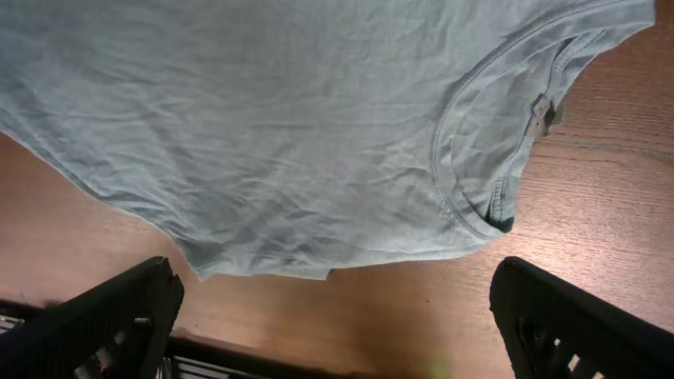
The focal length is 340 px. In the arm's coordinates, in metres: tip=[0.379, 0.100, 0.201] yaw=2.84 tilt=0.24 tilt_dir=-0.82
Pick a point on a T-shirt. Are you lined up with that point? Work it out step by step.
T-shirt: pixel (302, 127)
Going straight down, the gripper lands at: (386, 153)
Error right in the picture ≈ -0.075 m
Error up in the picture ≈ 0.020 m
Picture right, in the arm's axes = (cos(yaw), sin(yaw)) = (cos(2.84), sin(2.84)) = (-0.955, 0.297)
Picture up, in the arm's axes = (-sin(yaw), cos(yaw)) = (-0.297, -0.955)
Move = error right * picture right + error up * picture up = -0.075 * (-0.955, 0.297) + 0.020 * (-0.297, -0.955) = (0.066, -0.041) m
New position = tip + move = (0.379, 0.100) + (0.066, -0.041) = (0.445, 0.059) m
Length of the move = sqrt(0.066^2 + (-0.041)^2) = 0.078 m
Lined up (within 0.02 m)? 0.078 >= 0.02, so no
